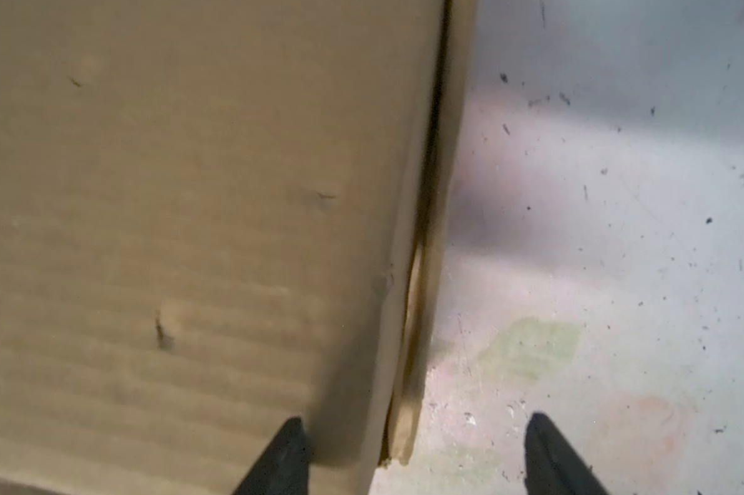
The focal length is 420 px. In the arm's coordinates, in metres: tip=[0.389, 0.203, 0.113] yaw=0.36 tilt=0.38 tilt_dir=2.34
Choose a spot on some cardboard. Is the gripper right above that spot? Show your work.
Cardboard: at (132, 111)
Going straight down, the gripper lands at: (441, 286)
Gap right in the picture ≈ -0.081 m
Gap up in the picture ≈ 0.070 m
Picture right, in the arm's axes = (cos(yaw), sin(yaw)) = (cos(0.36), sin(0.36)) = (0.936, 0.352)
Picture up, in the arm's axes = (-sin(yaw), cos(yaw)) = (-0.352, 0.936)
Move = gap right × picture right + gap up × picture up = -0.081 × (0.936, 0.352) + 0.070 × (-0.352, 0.936) = (-0.100, 0.037) m
Goal = tip + move = (0.389, 0.203) + (-0.100, 0.037) = (0.289, 0.240) m
Distance to move = √((-0.100)² + 0.037²) = 0.107 m
Lined up (within 0.02 m)? 0.107 ≥ 0.02, so no
